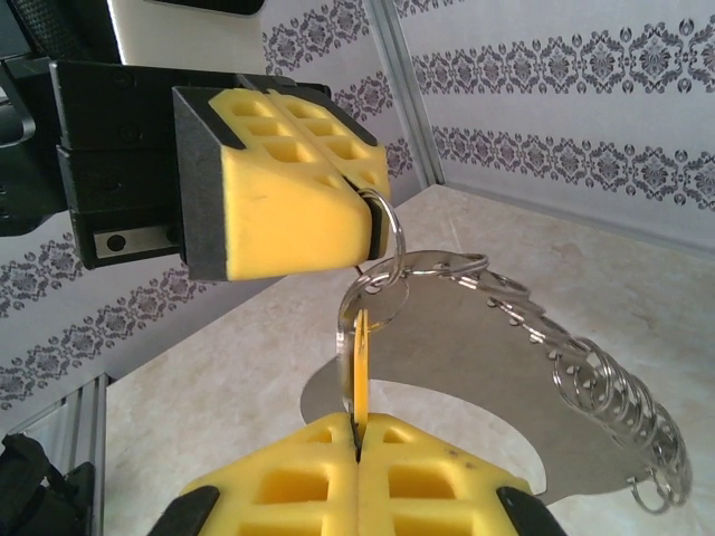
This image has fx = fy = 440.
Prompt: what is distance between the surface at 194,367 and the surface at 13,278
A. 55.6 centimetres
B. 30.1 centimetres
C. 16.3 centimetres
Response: B.

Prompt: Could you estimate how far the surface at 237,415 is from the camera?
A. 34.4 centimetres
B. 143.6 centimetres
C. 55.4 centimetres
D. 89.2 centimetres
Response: C.

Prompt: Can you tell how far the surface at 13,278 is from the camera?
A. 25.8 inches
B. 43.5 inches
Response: A.

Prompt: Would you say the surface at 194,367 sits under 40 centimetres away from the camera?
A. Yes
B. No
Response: B.

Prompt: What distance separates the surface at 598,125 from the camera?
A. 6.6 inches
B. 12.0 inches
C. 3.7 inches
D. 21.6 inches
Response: D.

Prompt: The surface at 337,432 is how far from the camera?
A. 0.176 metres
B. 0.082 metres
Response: B.

